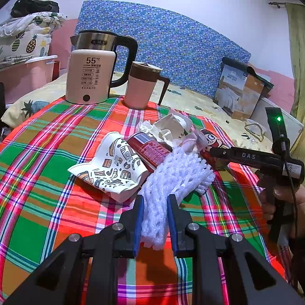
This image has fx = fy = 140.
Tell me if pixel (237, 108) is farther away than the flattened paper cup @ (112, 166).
yes
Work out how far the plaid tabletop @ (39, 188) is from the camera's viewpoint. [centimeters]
Close to 13.6 centimeters.
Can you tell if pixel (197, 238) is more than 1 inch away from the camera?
yes
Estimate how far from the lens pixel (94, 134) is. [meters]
Somewhere near 0.255 meters.
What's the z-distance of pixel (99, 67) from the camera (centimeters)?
31.9 centimeters.
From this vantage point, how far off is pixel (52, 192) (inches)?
5.5 inches or so.
